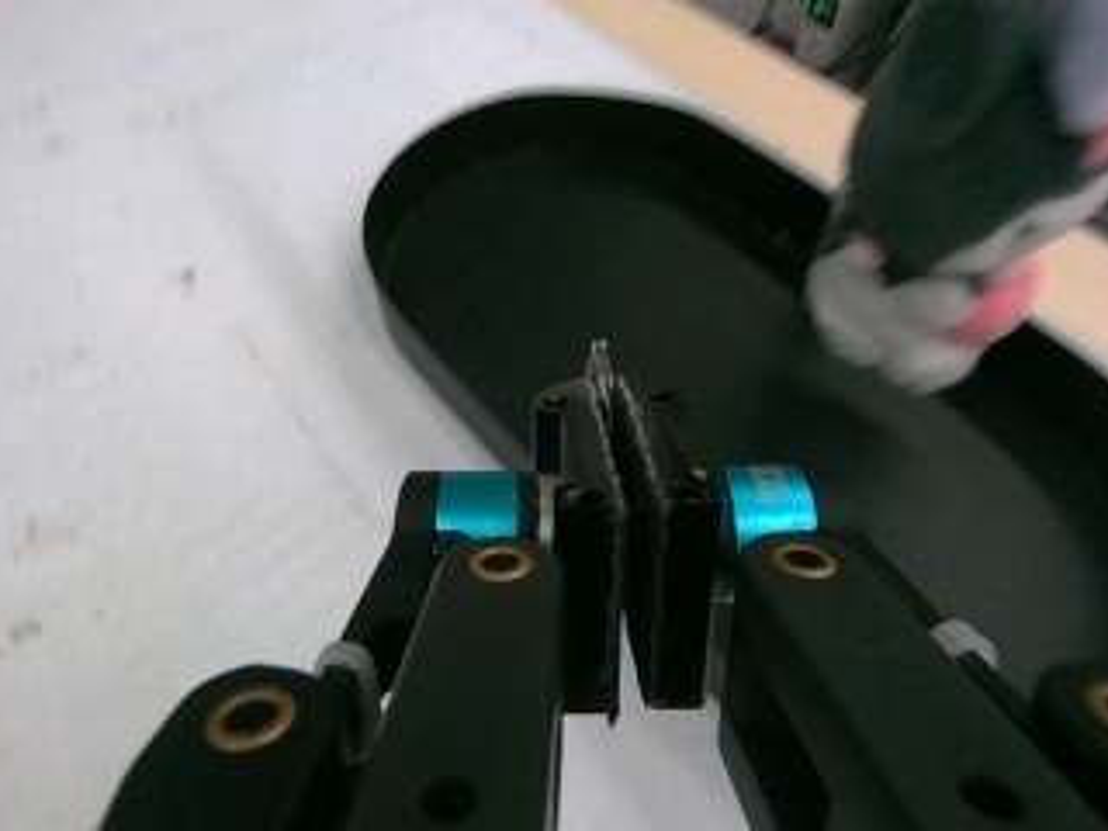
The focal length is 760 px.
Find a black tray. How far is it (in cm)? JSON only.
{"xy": [579, 219], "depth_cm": 31.4}
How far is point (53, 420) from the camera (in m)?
0.264
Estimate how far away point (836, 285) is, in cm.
21.2
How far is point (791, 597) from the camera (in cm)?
6.5
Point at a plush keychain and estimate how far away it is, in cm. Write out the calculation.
Location: (992, 157)
Edge pixels: (869, 94), (1093, 211)
Span in pixels = √((1093 − 869)² + (211 − 94)²) = 253 px
True span ≈ 5.2 cm
Distance = focal length × true span / span in pixels = 760 × 5.2 / 253 = 15.6 cm
